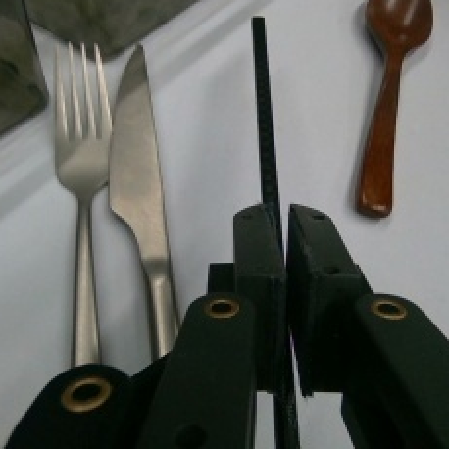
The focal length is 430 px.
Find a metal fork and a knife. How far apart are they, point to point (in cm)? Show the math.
Metal fork: pixel (83, 122), depth ≈ 19.1 cm
Knife: pixel (136, 187), depth ≈ 17.2 cm
Gap across the image ≈ 4.2 cm
Depth gap = 19.1 − 17.2 = 1.9 cm
Distance = √(gap across the image² + depth gap²) = √(4.2² + 1.9²) = 4.6 cm
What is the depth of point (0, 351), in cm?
13.5
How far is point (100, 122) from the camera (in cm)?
19.1
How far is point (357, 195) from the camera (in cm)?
18.3
